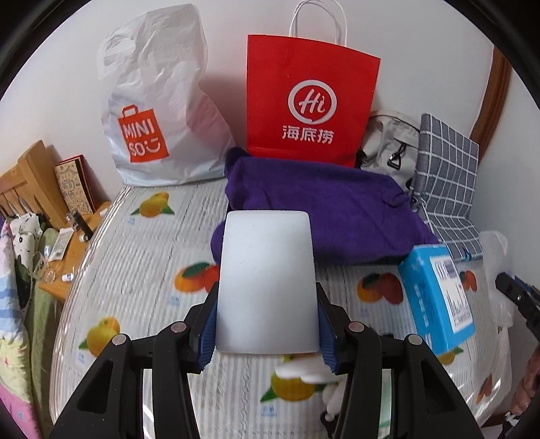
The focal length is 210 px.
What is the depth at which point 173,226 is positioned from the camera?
309 mm

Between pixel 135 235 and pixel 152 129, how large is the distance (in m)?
0.170

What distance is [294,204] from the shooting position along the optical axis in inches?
13.82

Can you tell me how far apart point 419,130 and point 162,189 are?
1.786 feet

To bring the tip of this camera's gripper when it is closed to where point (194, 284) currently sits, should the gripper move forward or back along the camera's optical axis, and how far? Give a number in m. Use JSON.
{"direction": "forward", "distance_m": 0.122}

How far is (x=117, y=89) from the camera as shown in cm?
18.5

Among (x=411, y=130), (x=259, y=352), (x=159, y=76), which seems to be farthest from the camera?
(x=411, y=130)

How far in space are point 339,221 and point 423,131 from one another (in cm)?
26.9

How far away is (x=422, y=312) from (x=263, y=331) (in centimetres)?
25.9

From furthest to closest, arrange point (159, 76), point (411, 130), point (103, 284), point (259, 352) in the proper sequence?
point (411, 130)
point (103, 284)
point (159, 76)
point (259, 352)

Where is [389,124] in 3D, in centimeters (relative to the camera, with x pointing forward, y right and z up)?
(32.9, 25.4, 22.6)

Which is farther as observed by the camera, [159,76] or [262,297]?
[159,76]

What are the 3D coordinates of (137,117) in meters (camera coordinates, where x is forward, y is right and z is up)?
(0.227, -0.191, 0.174)

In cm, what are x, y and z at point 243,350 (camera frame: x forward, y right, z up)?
(8.4, -1.1, -5.3)

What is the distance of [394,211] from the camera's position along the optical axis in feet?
1.170

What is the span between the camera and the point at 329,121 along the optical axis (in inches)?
12.81

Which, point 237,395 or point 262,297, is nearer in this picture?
point 262,297

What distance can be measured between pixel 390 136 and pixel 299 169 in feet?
0.718

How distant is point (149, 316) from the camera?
0.217 m

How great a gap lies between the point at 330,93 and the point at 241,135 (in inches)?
8.36

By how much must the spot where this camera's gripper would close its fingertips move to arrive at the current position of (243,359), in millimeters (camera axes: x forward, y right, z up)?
(69, -25, -103)

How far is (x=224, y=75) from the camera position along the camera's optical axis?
0.339m

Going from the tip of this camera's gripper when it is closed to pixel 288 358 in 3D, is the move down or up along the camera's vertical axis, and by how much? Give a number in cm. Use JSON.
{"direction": "down", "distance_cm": 10.5}

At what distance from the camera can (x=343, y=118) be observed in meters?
0.319

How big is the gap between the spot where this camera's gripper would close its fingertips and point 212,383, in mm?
148

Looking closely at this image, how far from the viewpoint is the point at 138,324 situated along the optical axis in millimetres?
208

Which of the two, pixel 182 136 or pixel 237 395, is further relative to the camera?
pixel 182 136
